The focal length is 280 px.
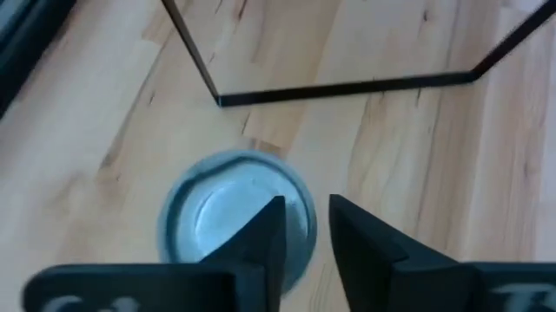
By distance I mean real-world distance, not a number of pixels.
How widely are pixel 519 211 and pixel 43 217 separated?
0.33m

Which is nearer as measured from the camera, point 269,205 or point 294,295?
point 269,205

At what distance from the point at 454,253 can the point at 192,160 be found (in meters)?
0.19

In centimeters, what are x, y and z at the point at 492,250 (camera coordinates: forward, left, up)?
(18.4, -13.9, -6.1)

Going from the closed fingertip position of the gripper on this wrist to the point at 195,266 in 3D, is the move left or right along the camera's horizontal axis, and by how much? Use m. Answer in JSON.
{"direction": "left", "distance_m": 0.021}

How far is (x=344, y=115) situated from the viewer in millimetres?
214

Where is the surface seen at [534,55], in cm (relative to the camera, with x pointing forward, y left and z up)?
(22.2, -20.2, 8.2)

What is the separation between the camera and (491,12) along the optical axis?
0.770 ft

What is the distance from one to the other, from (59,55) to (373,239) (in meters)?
0.29

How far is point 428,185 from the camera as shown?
7.77 inches

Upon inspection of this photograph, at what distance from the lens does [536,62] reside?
0.22 meters

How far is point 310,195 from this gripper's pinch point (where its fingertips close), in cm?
8.9

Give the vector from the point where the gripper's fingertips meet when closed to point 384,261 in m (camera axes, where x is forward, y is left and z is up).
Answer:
(-0.049, -0.012, -0.003)

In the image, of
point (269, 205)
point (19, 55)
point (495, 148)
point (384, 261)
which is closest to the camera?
point (384, 261)

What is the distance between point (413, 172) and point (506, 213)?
6.6 cm

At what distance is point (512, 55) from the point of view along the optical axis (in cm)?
22.3

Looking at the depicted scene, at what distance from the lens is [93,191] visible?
20.4 cm

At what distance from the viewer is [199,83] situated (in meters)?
0.23

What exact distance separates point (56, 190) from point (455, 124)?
0.987 feet

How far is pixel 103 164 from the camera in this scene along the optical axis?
0.21 m

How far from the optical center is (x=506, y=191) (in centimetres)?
19.4

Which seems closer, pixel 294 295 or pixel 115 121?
pixel 294 295

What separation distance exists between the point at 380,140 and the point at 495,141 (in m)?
0.08

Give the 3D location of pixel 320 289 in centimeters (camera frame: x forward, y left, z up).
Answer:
(18.1, -2.5, -8.4)

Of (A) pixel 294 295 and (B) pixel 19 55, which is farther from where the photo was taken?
(B) pixel 19 55

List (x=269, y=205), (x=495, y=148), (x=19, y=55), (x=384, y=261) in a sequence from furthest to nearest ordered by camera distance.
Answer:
(x=19, y=55) > (x=495, y=148) > (x=269, y=205) > (x=384, y=261)

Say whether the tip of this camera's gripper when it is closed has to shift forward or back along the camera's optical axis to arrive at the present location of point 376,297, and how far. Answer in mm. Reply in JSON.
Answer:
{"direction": "back", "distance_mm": 44}
